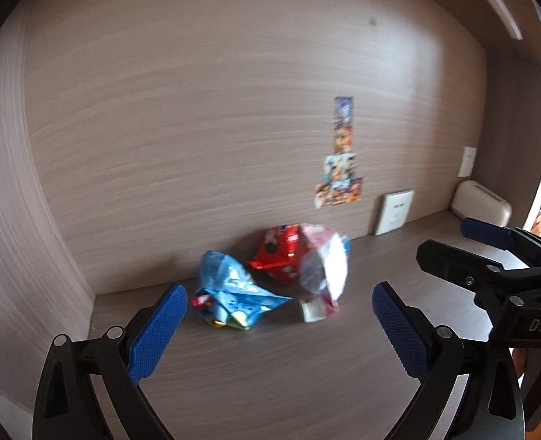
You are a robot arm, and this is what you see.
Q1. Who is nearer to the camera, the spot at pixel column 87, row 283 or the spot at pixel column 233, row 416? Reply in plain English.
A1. The spot at pixel column 233, row 416 sits closer.

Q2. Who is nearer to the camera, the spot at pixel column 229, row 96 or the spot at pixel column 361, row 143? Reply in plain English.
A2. The spot at pixel column 229, row 96 sits closer.

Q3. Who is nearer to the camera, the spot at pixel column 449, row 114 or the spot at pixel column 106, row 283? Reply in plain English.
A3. The spot at pixel column 106, row 283 sits closer.

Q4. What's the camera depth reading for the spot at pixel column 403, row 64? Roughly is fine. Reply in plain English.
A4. The camera is 24 cm from the spot at pixel column 403, row 64.

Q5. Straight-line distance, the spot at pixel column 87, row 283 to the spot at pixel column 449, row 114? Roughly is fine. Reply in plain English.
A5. Close to 73 cm.

